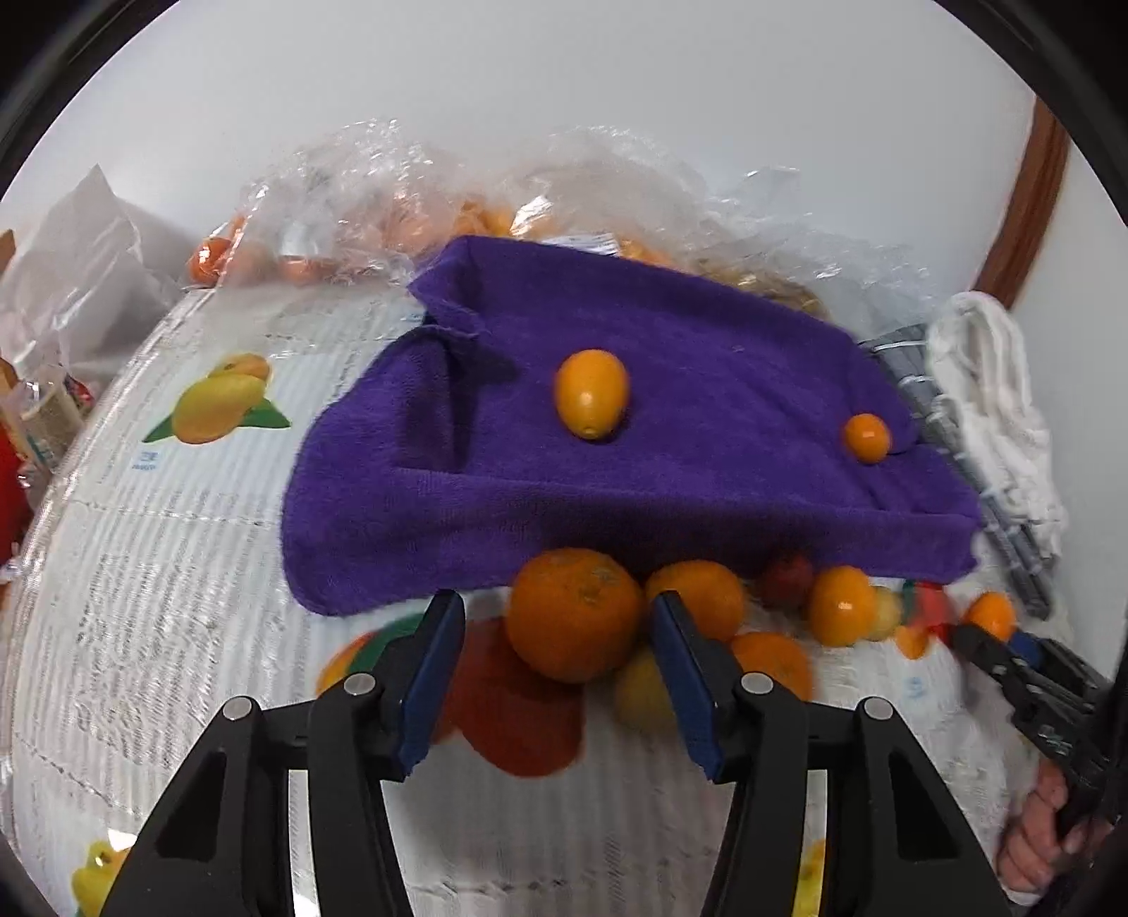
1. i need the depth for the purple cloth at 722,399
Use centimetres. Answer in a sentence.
The purple cloth at 722,399 sits 23.2 cm from the camera.
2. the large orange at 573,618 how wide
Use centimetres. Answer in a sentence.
A gripper closing on the large orange at 573,618 needs an opening of about 3.7 cm.
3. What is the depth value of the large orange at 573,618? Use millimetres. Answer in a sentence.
The large orange at 573,618 is at a depth of 111 mm.
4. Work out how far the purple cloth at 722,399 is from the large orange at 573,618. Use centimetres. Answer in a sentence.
The vector from the purple cloth at 722,399 to the large orange at 573,618 has a length of 17.4 cm.
